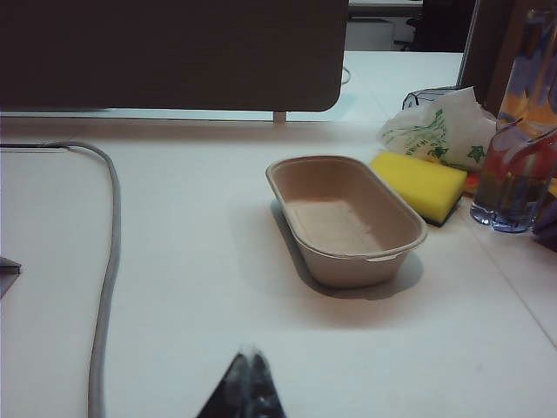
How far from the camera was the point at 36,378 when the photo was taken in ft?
0.834

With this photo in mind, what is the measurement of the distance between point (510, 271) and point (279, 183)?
0.768ft

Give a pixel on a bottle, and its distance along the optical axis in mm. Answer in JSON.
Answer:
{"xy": [522, 148], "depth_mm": 381}

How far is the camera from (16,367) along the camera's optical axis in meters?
0.261

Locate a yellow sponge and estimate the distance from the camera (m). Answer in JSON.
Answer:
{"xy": [419, 183], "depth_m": 0.425}

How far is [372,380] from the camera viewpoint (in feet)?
0.837

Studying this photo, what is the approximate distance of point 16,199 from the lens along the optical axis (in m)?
0.452

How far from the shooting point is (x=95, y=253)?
0.368 metres

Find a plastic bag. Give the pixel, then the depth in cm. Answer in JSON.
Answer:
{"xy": [439, 131], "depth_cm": 48.9}

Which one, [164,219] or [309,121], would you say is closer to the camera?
[164,219]

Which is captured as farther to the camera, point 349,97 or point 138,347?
point 349,97

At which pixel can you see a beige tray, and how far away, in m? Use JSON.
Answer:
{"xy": [348, 221], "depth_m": 0.419}

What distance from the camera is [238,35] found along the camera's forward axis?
60.9cm

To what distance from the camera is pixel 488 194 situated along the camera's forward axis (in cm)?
41.5

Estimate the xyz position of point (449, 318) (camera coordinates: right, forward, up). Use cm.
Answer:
(12.6, 30.2, -8.4)

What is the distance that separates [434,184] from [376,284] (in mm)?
151

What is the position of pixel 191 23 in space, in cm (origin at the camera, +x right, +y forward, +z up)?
(-13.9, 59.9, 27.8)

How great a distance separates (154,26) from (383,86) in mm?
546

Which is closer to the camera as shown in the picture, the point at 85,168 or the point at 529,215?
the point at 529,215

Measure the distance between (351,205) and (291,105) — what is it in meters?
0.297

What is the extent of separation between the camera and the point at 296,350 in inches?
10.81

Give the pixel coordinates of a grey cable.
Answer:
(113, 252)
